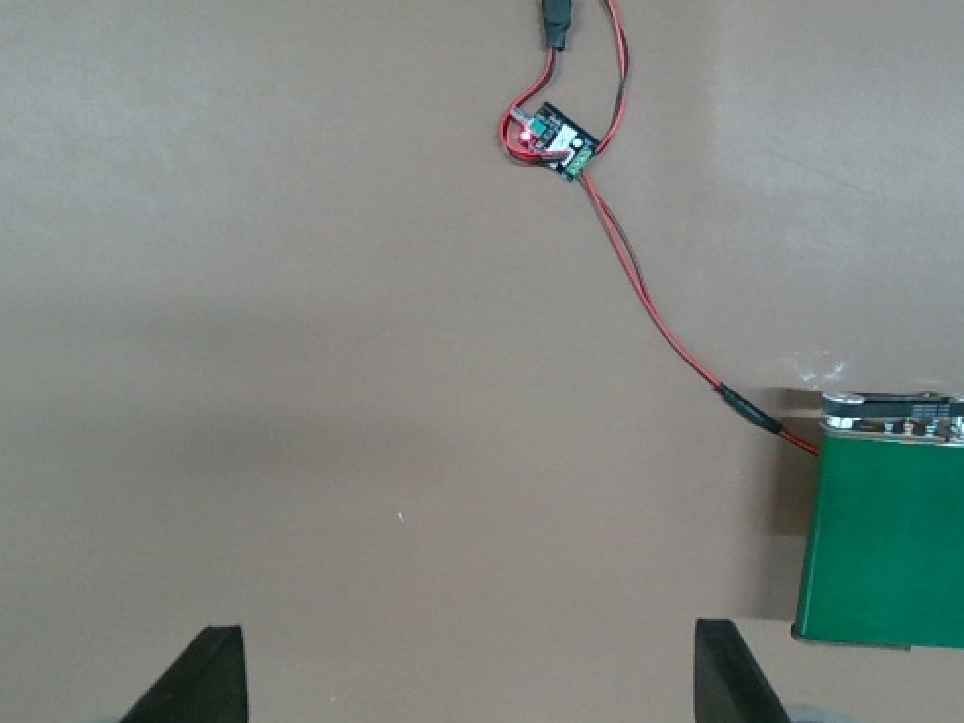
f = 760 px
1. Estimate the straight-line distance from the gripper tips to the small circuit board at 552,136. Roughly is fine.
0.43 meters
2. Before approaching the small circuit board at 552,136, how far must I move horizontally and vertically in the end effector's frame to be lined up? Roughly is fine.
right by 0.03 meters / up by 0.18 meters
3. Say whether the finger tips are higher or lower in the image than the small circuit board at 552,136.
lower
